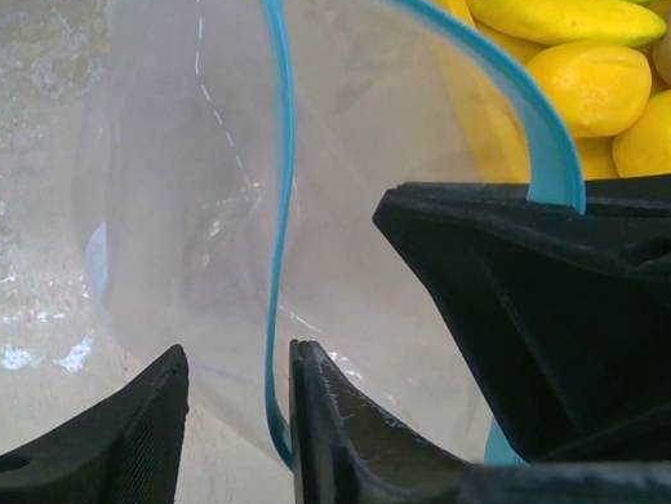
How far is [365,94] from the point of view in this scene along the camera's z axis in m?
0.381

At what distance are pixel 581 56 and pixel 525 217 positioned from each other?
283 millimetres

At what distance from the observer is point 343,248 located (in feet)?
1.242

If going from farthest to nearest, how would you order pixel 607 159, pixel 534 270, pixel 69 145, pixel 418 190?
pixel 607 159 > pixel 69 145 > pixel 418 190 > pixel 534 270

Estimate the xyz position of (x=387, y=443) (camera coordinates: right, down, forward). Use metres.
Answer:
(0.007, 0.028, 0.082)

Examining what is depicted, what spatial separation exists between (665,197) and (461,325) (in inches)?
2.25

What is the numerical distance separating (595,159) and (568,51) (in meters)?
0.089

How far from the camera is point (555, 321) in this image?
5.16 inches

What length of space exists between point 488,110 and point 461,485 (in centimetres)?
38.9

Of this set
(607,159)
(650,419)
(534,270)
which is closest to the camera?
(650,419)

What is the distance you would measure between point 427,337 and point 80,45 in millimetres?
299

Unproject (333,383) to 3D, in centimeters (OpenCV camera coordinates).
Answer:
(-0.1, 2.6, 11.1)

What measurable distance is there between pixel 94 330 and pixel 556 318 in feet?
0.951

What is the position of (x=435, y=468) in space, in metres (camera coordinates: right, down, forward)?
(0.013, 0.028, 0.072)

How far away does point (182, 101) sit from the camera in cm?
34.8

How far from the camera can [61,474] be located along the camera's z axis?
5.8cm

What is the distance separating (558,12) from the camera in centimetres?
37.9

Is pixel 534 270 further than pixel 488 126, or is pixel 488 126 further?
pixel 488 126

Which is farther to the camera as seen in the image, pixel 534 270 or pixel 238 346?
pixel 238 346

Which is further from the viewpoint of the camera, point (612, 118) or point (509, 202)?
point (612, 118)

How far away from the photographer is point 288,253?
0.368 m

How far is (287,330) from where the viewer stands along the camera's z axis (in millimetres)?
369

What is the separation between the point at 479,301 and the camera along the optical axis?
0.149m
